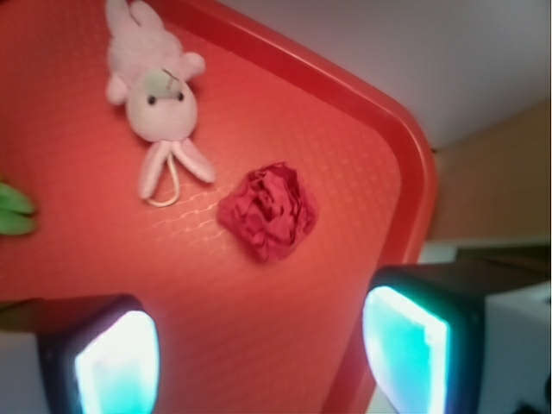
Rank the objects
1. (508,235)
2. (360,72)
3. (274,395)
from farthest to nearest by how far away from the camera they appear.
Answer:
(360,72), (274,395), (508,235)

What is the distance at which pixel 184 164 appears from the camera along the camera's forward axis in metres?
0.151

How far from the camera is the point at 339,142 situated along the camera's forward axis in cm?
18.9

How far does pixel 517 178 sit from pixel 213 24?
198mm

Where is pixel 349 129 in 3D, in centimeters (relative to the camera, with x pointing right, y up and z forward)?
(6.0, 5.5, 19.3)

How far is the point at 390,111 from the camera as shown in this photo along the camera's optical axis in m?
0.191

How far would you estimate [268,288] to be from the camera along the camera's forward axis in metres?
0.165

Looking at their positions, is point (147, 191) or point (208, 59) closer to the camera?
point (147, 191)

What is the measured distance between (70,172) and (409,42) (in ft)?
0.677

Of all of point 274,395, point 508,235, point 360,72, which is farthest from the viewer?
point 360,72

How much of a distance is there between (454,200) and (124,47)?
0.699 ft

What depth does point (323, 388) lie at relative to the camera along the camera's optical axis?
163mm

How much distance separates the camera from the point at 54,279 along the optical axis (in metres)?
0.142

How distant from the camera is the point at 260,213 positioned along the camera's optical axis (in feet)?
0.438

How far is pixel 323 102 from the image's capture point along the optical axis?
0.191 meters

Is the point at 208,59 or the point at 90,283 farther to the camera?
the point at 208,59

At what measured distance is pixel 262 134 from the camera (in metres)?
0.179

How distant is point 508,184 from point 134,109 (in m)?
0.200

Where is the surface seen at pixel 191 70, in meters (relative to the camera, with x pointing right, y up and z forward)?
(-0.037, 0.075, 0.148)

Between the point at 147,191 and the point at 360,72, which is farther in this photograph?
the point at 360,72

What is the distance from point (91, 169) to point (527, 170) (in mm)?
233

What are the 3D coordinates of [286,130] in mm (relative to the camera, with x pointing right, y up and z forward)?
(16, 52, 183)

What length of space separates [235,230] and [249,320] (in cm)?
5.4
